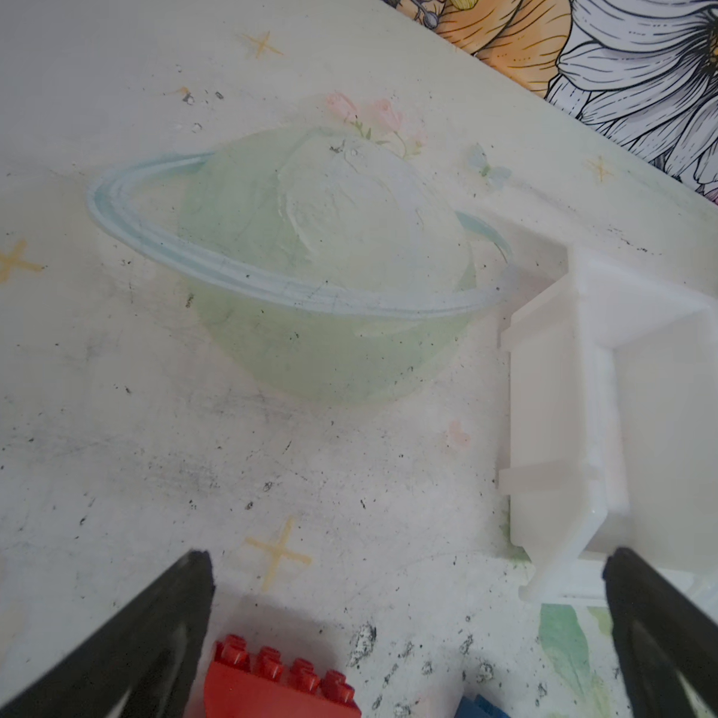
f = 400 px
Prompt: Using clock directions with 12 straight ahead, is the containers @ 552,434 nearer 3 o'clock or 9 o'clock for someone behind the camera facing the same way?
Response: 3 o'clock

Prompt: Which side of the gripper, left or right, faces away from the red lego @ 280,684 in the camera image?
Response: Right

